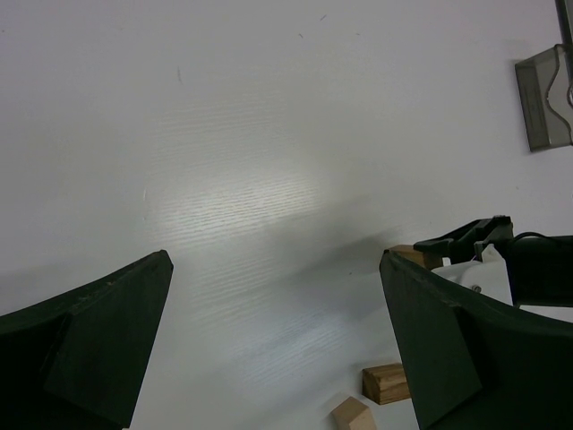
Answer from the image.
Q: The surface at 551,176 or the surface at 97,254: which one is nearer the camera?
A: Looks like the surface at 97,254.
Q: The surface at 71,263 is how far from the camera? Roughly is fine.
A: It's roughly 27 cm from the lens.
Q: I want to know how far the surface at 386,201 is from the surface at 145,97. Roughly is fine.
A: Around 29 cm, point to point.
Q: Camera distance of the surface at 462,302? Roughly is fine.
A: 9 cm or so.
